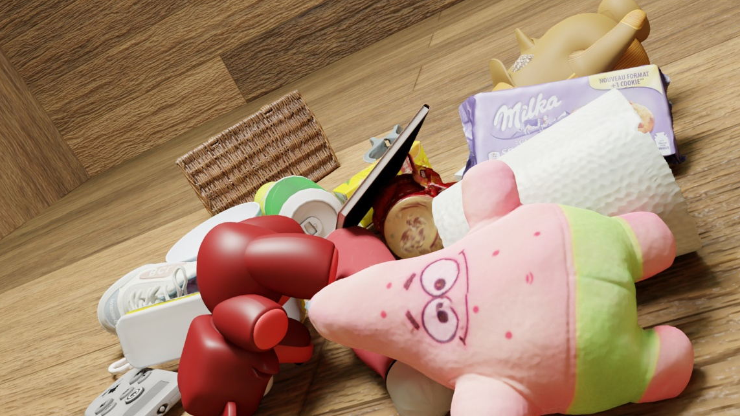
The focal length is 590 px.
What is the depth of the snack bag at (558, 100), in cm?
59.2
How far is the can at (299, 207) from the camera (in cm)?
80.4
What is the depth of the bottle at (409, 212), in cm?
63.2
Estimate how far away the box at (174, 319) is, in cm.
63.7
